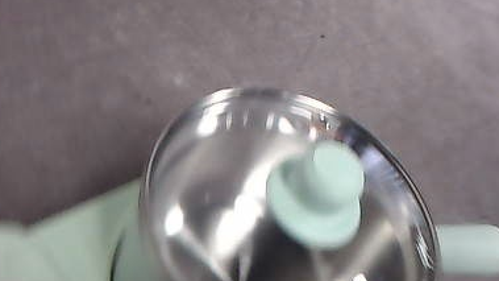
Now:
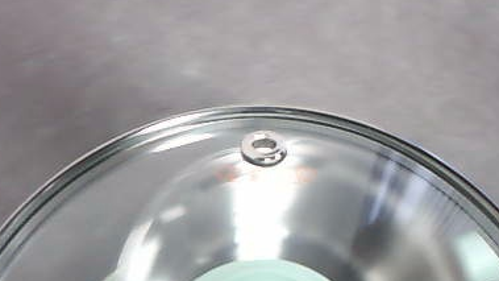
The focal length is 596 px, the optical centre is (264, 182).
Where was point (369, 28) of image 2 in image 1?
[328, 94]
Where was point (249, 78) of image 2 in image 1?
hidden
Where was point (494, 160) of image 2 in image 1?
hidden
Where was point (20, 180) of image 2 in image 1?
[4, 118]
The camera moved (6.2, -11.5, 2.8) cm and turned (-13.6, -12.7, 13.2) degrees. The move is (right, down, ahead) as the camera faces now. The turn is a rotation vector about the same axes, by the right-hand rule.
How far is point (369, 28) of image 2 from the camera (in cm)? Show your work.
In image 1: (328, 94)
Lens distortion: small
With the camera's turn undone = (328, 94) rotated by (13.6, 12.7, -13.2) degrees = (434, -97)
Disparity in y = -97 - 28 = -125 px
Pixels from centre = -97 - 182 = -279 px
Depth = (focal length * move down - pixels from centre * move ahead) / disparity = (596 * (-11.5) - (-279) * 2.8) / (-125) = (-6854 - (-781.2)) / (-125) = -6072.8 / (-125) = 48.6 cm
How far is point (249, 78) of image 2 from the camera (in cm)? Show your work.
In image 1: hidden, so can't triangulate
Depth by eye ≈ 46.4 cm
